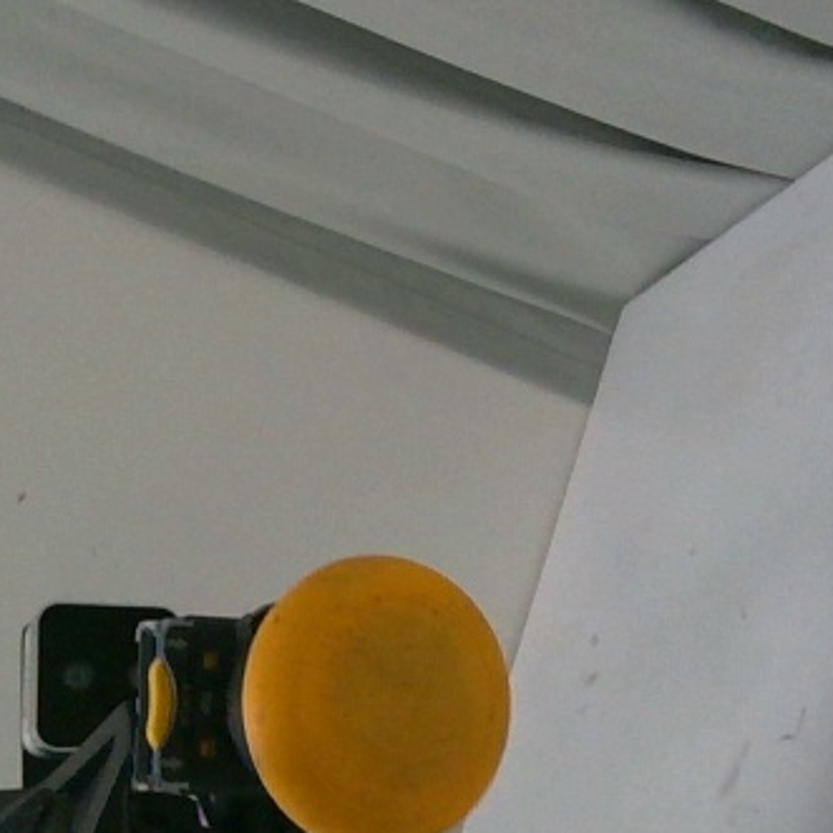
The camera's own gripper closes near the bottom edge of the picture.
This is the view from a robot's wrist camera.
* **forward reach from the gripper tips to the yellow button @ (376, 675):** 1 in
